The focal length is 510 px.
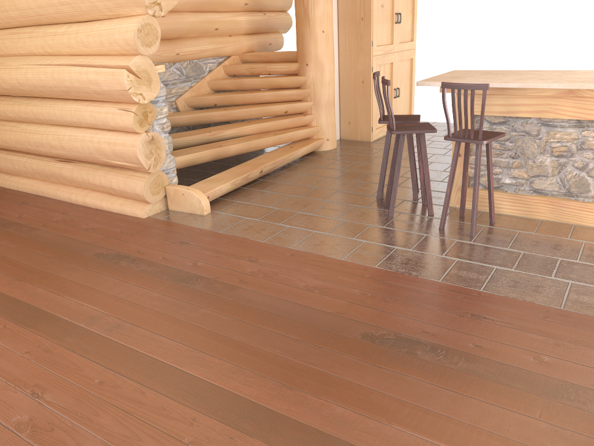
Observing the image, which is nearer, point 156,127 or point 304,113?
point 156,127

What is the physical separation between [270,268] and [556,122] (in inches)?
112

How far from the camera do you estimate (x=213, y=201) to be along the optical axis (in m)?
5.86

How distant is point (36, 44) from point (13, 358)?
13.0 ft

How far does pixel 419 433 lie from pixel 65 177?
16.9ft

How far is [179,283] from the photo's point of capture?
399 cm

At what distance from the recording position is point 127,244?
4789 mm

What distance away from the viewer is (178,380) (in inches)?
114

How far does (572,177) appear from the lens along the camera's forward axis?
4629 mm

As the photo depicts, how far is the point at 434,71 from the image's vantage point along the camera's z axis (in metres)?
11.9

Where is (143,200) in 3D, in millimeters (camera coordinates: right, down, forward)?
(-1615, -241, 5415)

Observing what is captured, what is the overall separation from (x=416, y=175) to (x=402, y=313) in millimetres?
2651

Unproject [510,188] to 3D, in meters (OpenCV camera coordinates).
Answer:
(2.07, -0.33, 4.99)

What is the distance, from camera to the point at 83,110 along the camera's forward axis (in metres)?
5.49

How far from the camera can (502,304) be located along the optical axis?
3.46 metres

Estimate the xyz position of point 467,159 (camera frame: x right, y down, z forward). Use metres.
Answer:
(1.57, -0.58, 4.71)

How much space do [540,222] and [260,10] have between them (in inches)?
224

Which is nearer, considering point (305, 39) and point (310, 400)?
point (310, 400)

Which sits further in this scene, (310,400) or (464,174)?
(464,174)

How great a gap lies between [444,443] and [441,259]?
199 cm

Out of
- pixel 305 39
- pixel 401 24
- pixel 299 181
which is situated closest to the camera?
pixel 299 181

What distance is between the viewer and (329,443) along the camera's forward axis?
2.39 meters

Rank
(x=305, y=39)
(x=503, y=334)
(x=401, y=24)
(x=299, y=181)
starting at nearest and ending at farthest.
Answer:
(x=503, y=334) → (x=299, y=181) → (x=305, y=39) → (x=401, y=24)
